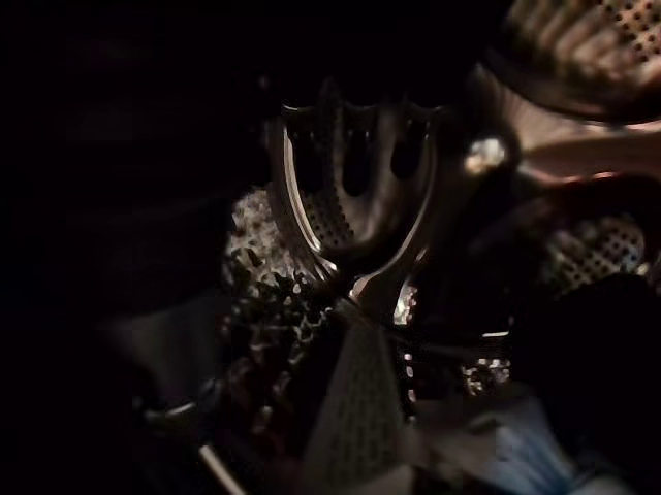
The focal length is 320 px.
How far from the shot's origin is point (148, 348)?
0.08 metres

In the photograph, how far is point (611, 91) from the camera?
5.22 inches

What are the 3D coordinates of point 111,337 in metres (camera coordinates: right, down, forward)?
(-0.047, 0.017, 0.076)

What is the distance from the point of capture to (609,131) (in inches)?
5.53

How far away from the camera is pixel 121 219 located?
6.8cm

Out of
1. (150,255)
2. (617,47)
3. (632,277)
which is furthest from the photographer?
(617,47)

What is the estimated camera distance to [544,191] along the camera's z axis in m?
0.14

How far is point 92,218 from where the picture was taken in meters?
0.07

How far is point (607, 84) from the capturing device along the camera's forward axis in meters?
0.13

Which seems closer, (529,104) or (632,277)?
(632,277)

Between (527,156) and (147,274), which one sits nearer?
(147,274)

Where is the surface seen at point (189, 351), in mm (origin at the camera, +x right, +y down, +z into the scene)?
(-32, 23, 84)

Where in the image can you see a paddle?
(356,217)

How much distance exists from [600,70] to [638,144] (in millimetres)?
35

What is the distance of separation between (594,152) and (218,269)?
164 millimetres

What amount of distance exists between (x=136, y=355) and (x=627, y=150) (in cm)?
19.8

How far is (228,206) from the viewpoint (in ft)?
0.24

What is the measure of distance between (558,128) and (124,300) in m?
0.18
